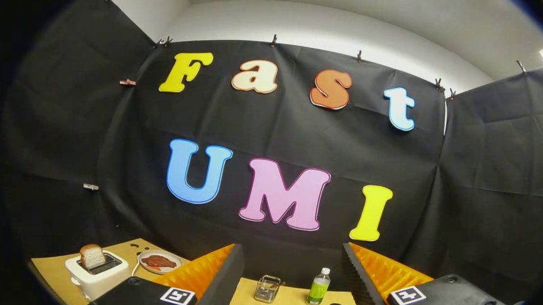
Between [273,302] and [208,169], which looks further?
[208,169]

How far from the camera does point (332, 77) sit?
968 mm

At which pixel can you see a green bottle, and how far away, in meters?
(319, 287), 0.542 meters

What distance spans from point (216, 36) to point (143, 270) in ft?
5.346

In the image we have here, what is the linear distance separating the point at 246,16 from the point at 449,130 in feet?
5.585

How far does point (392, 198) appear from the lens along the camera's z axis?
2.551 ft

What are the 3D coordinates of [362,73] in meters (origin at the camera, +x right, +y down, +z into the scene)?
(0.474, -0.496, 0.946)

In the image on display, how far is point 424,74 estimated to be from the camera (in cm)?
94.9

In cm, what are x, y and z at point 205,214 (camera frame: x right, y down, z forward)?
(-30.7, 31.1, 85.1)

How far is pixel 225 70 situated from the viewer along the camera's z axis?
103.3cm

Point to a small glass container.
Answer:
(267, 288)

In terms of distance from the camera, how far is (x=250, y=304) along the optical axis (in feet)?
1.717

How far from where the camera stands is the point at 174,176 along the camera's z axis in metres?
0.905

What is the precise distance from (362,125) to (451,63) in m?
1.372

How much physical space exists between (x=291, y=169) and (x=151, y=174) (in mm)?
711

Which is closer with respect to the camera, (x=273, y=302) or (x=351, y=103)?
(x=273, y=302)

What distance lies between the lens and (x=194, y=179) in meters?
0.892

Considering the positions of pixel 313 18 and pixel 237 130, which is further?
pixel 313 18

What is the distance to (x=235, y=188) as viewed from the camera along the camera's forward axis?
86.3 centimetres
